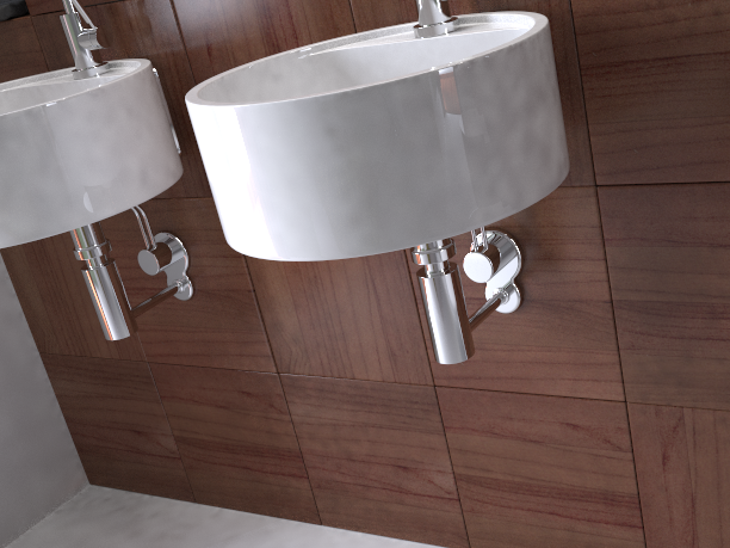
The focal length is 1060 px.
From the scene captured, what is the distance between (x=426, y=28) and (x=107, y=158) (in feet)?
1.55

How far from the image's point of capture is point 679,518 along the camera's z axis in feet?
4.86

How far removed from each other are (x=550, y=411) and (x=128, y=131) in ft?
2.35

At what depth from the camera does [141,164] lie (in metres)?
1.51

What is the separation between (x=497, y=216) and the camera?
1.09 meters

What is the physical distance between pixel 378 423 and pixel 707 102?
776 mm

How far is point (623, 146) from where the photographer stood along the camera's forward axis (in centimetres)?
131

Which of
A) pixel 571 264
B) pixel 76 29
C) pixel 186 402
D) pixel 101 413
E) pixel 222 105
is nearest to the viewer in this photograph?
pixel 222 105

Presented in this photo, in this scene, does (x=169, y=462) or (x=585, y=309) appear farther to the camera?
(x=169, y=462)

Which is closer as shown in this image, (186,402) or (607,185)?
(607,185)

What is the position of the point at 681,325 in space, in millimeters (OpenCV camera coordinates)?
(414, 67, 1360)

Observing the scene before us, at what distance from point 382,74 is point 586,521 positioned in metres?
0.73

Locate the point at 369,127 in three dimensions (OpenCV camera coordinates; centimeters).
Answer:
(0, -14, 103)

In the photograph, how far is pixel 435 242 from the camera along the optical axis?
1308 mm

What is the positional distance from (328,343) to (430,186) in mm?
710

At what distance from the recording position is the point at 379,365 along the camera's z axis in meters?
1.68

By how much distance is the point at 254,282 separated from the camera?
5.79 ft

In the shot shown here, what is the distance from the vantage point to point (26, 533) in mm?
2158

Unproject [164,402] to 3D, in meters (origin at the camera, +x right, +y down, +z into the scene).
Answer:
(-0.38, 0.25, 2.03)

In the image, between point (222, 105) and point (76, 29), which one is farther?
point (76, 29)

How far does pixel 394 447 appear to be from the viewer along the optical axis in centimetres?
174

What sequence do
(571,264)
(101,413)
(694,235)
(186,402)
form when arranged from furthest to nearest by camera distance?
(101,413), (186,402), (571,264), (694,235)

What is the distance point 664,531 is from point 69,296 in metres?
1.19
